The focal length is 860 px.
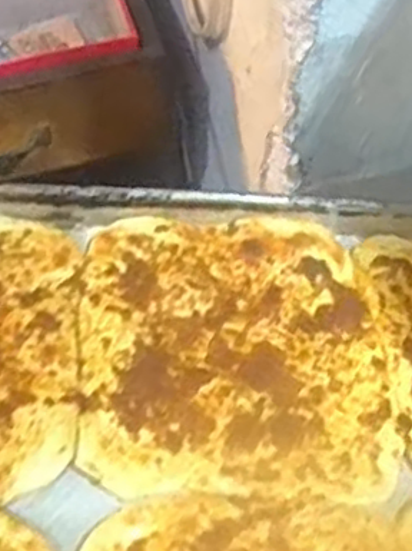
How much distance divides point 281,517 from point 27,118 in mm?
438

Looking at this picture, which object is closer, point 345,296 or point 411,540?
point 411,540

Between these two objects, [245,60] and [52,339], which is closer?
[52,339]

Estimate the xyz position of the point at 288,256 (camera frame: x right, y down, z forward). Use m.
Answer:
(0.054, -0.013, 0.576)

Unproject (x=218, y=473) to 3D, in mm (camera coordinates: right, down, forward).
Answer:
(6, 107, 494)

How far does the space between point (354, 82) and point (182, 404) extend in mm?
278

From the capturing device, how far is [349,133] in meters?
0.684

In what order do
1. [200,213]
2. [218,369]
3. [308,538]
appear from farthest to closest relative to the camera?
[200,213] > [218,369] > [308,538]

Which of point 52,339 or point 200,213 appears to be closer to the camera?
point 52,339

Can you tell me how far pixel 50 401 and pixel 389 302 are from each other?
0.229 meters

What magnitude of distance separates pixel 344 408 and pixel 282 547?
3.69 inches

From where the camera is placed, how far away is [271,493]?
0.491 m

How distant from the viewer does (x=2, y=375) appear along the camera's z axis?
0.496 meters

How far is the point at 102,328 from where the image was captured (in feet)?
1.722

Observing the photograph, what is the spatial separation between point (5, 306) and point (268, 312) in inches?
6.42

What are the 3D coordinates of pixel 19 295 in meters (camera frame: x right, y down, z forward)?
(-0.113, 0.011, 0.522)

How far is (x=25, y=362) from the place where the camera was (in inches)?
19.78

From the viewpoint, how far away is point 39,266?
53.4 centimetres

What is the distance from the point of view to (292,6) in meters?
0.568

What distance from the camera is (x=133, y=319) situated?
52.8 centimetres

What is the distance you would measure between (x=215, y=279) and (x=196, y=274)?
0.013m

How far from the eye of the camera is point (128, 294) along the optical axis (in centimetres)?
54.1

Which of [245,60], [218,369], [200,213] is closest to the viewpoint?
[218,369]
